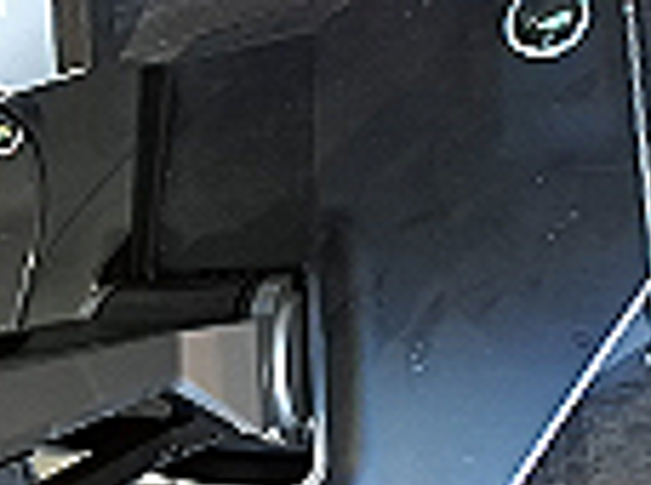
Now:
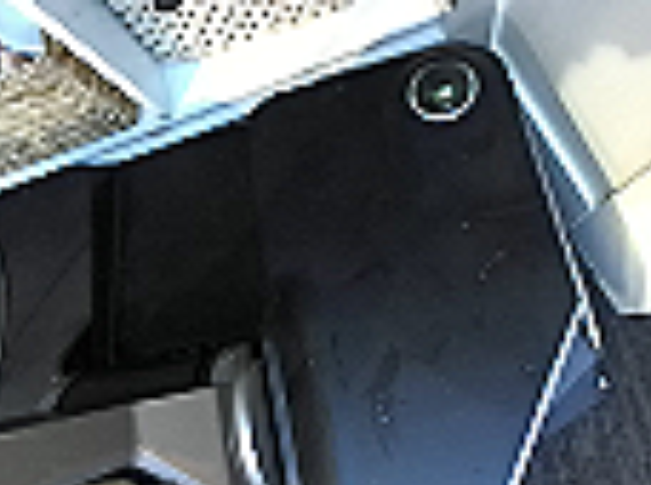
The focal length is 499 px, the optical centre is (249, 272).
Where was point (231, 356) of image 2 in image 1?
[272, 288]
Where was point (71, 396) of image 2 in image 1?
[111, 304]
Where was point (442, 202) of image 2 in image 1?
[521, 150]
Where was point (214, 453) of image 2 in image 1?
[249, 385]
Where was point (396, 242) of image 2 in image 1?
[462, 188]
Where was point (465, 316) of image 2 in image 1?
[522, 276]
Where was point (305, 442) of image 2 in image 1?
[337, 379]
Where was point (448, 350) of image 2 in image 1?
[497, 309]
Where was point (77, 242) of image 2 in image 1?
[121, 147]
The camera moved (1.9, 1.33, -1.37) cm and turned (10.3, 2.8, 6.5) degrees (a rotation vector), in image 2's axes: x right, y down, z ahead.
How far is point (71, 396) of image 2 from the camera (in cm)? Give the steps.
Match in image 1: (111, 304)
Lens distortion: small
With the camera's turn undone = (111, 304) rotated by (-10.3, -2.8, -6.5) degrees = (90, 415)
Disparity in x = 90 - 71 = 19 px
Pixels from centre = 90 - 249 = -159 px
Depth = (focal length * move right - pixels from centre * move ahead) / disparity = (499 * 1.9 - (-159) * (-1.37)) / 19 = (948.1 - 217.83) / 19 = 730.27 / 19 = 38.4 cm
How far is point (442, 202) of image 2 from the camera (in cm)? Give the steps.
Match in image 1: (521, 150)
Lens distortion: small
With the camera's turn undone = (521, 150) rotated by (-10.3, -2.8, -6.5) degrees = (473, 217)
Disparity in x = 473 - 442 = 31 px
Pixels from centre = 473 - 249 = 224 px
Depth = (focal length * move right - pixels from centre * move ahead) / disparity = (499 * 1.9 - 224 * (-1.37)) / 31 = (948.1 - (-306.88)) / 31 = 1254.98 / 31 = 40.5 cm
